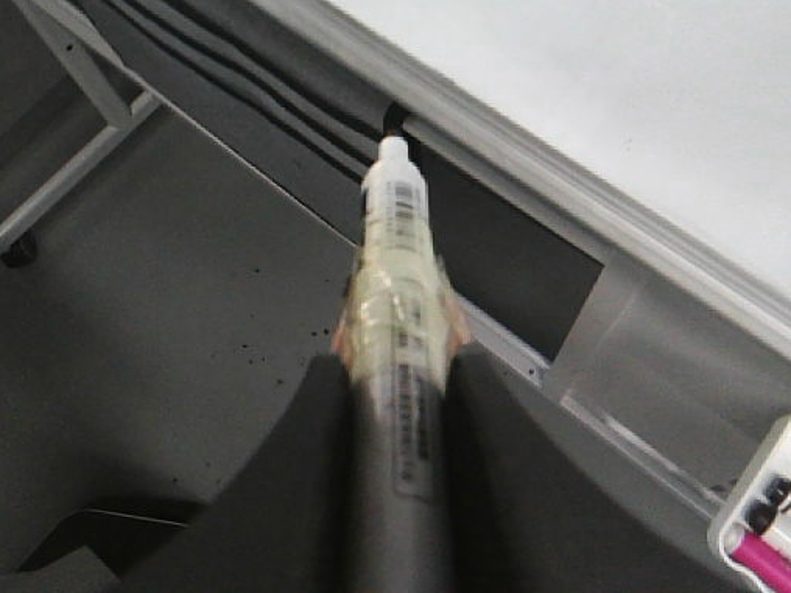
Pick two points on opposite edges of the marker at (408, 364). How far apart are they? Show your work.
True span ≈ 1.5 cm
Endpoints: (346, 364), (449, 364)
Span in the image = 449 − 346 = 103 px
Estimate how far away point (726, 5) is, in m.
0.229
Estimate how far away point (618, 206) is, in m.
0.275
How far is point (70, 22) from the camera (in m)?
0.844
